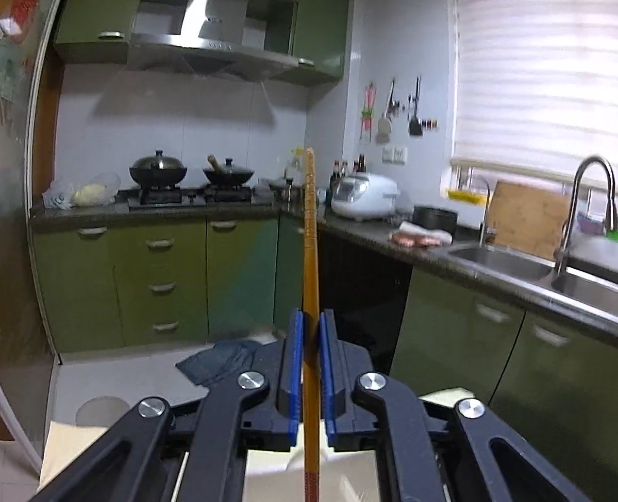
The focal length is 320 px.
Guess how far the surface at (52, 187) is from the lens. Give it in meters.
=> 1.218 meters
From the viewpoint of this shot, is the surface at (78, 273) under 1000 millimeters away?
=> no
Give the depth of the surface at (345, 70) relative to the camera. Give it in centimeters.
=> 183.0 centimeters
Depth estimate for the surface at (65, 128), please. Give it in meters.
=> 1.357 meters
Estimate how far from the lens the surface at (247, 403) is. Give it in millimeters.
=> 73 millimeters
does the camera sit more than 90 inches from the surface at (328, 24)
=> no
